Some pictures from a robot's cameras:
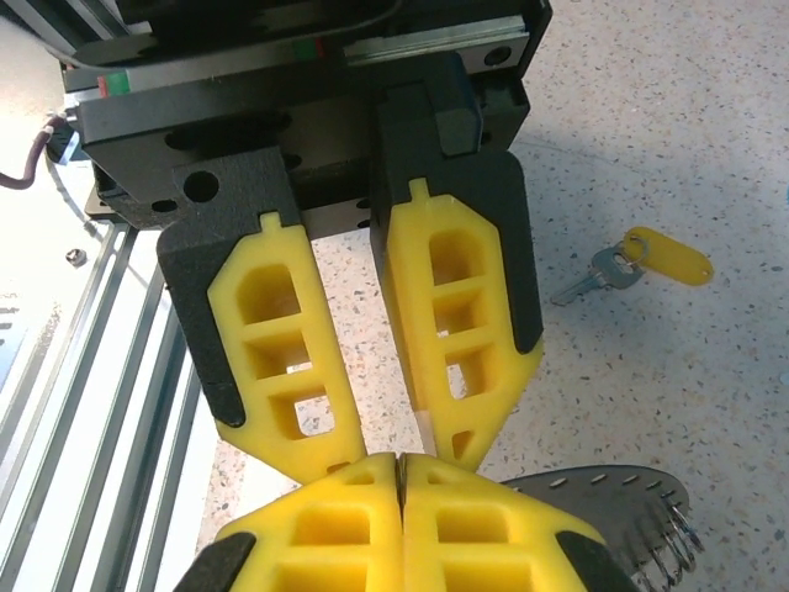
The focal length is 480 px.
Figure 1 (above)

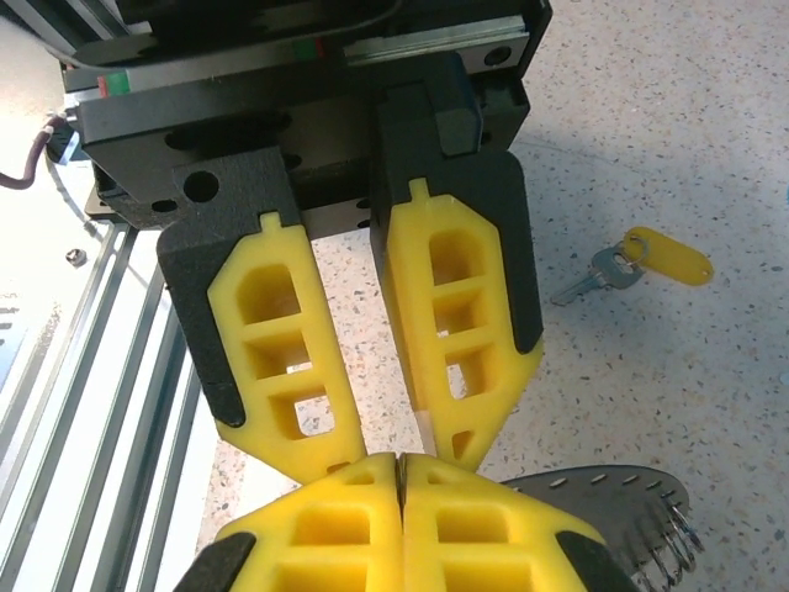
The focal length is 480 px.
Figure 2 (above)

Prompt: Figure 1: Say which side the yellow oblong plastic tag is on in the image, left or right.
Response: right

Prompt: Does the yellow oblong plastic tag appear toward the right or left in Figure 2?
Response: right

